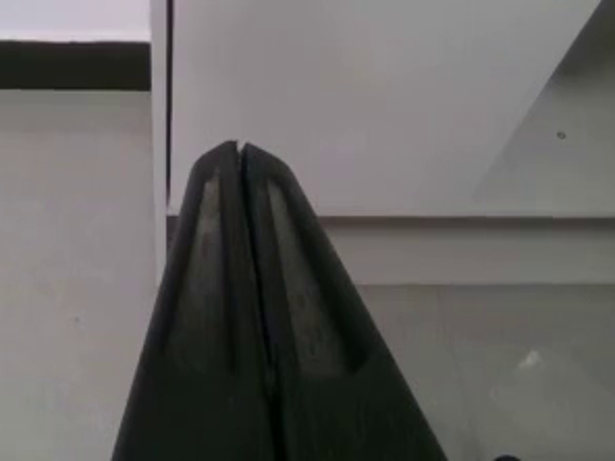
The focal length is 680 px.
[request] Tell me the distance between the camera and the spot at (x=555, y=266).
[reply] From the lens, the spot at (x=555, y=266) is about 65.6 centimeters away.
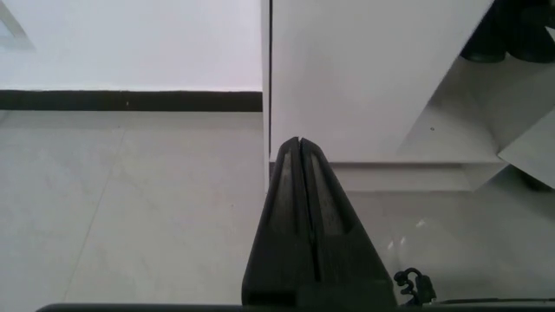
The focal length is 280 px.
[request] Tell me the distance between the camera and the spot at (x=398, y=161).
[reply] From the lens, the spot at (x=398, y=161) is about 51.0 centimeters away.
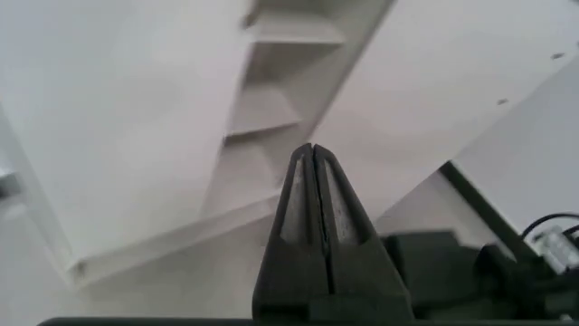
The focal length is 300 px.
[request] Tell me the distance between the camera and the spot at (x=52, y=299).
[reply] From the lens, the spot at (x=52, y=299) is about 40.3 centimeters away.
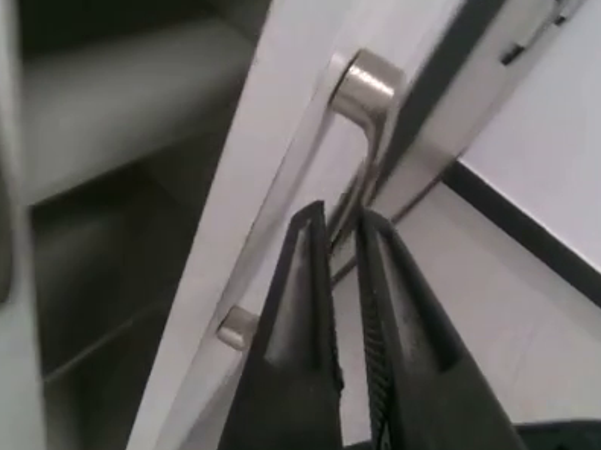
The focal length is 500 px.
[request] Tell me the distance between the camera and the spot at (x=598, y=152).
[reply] From the lens, the spot at (x=598, y=152) is about 102.0 centimeters away.
